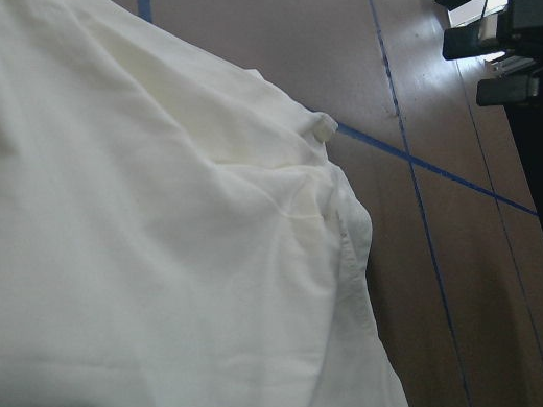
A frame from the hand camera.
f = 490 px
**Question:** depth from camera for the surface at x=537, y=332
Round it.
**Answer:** approx. 0.87 metres

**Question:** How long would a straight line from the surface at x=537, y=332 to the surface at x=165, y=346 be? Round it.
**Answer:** approx. 0.84 metres

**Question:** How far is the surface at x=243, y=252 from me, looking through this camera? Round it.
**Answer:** approx. 0.30 metres

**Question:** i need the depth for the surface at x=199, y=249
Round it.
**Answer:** approx. 0.26 metres

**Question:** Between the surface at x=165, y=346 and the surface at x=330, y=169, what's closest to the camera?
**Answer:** the surface at x=165, y=346

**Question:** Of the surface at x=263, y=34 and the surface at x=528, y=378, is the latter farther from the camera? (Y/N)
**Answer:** Y

